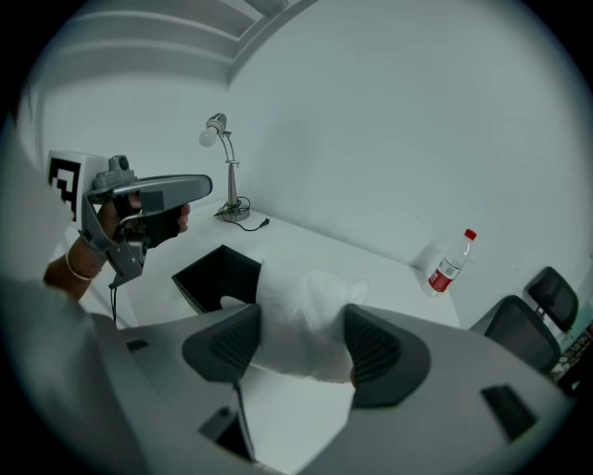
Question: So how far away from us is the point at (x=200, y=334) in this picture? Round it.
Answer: 4 centimetres.

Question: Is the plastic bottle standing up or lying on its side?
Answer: Standing upright

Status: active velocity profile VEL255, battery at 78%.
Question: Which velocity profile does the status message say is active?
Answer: VEL255

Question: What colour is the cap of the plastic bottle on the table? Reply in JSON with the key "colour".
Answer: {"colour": "red"}

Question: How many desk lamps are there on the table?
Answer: There is one desk lamp on the table.

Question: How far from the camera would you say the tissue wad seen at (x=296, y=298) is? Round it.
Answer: 10 centimetres.

